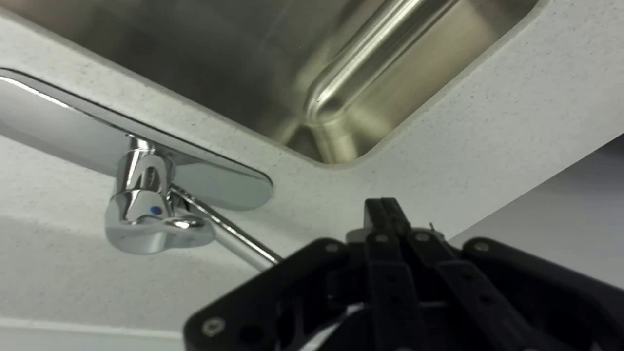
Which is further into the scene, the point at (170, 165) or the point at (517, 123)? Tell me briefly.
The point at (517, 123) is the more distant one.
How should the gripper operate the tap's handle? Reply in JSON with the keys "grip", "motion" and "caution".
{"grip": "light hold on the lever", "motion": "move it slowly and smoothly", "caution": "do not force it or scratch the chrome"}
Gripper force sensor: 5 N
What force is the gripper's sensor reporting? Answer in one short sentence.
The sensor is reporting a force of 5 N.
What is the depth value of the faucet at (142, 210)? Tell me briefly.
Roughly 243 millimeters from the viewpoint.
Say the depth of the point at (280, 258). Tell me briefly.
Roughly 295 millimeters from the viewpoint.
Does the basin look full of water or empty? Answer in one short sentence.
The part of the basin in view looks empty.
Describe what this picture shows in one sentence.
A dark robotic gripper hovers over a pale speckled countertop with a shiny chrome faucet and a stainless steel sink.
From the camera's viewpoint, is the point at (477, 255) closer in than the point at (600, 40)? True or false?
True
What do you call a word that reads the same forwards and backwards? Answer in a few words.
A palindrome
